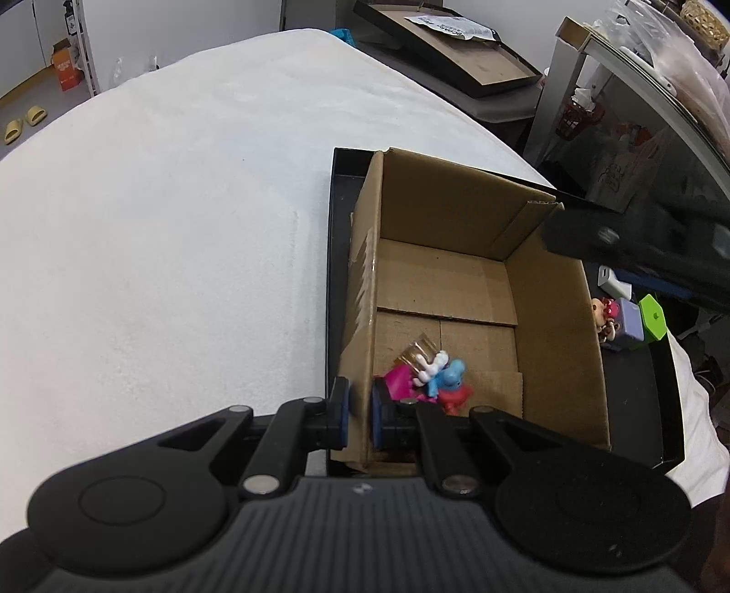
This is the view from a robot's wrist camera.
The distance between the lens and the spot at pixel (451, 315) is 263 mm.
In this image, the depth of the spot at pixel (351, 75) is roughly 433 mm.
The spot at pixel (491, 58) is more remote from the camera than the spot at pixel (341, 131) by 272 mm.
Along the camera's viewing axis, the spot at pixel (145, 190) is 279 mm out.
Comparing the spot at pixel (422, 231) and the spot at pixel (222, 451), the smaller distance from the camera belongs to the spot at pixel (222, 451).
